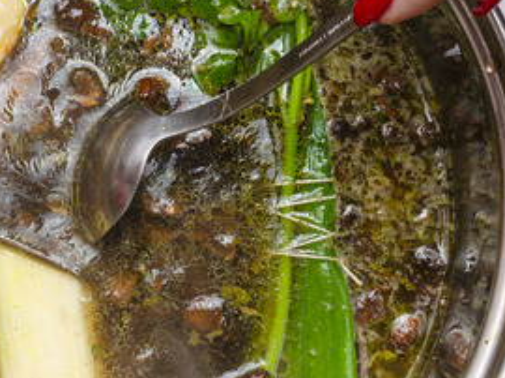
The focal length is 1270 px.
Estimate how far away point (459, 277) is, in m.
0.401
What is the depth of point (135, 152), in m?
0.397
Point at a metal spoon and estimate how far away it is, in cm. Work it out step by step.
Location: (148, 128)
Endpoints: (70, 195), (350, 15)
Apparent size = √((350 - 70)² + (195 - 15)²) = 333 px
Physical size ≈ 10.5 cm
Distance from the camera = focal length × physical size / apparent size = 1270 × 10.5 / 333 = 40.0 cm
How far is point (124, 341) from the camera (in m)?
0.409
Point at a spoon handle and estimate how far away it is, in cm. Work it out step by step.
Location: (264, 77)
Endpoints: (161, 137), (354, 23)
Apparent size = √((354 - 161)² + (137 - 23)²) = 224 px
Physical size ≈ 6.6 cm
Distance from the camera = focal length × physical size / apparent size = 1270 × 6.6 / 224 = 37.4 cm
